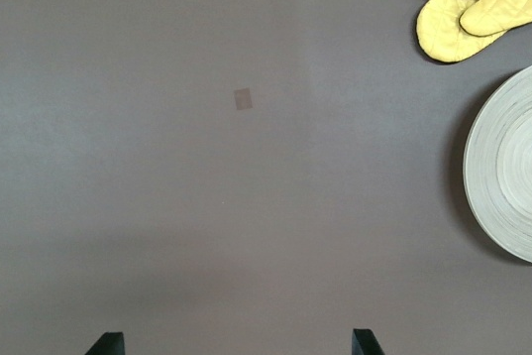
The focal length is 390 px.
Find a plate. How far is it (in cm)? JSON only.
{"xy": [522, 144], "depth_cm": 55.4}
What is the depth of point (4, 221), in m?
0.583
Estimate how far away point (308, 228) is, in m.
0.580
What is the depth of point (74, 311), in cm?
59.4
